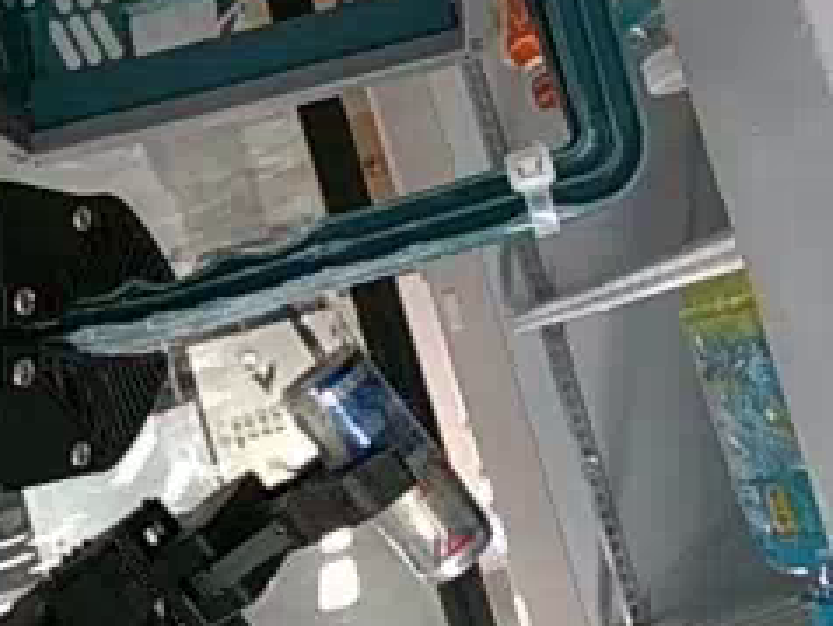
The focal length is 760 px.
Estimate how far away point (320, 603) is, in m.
0.73
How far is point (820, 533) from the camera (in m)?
0.38
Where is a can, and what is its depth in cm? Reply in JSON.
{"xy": [348, 410], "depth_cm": 40.2}
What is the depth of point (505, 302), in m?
0.65
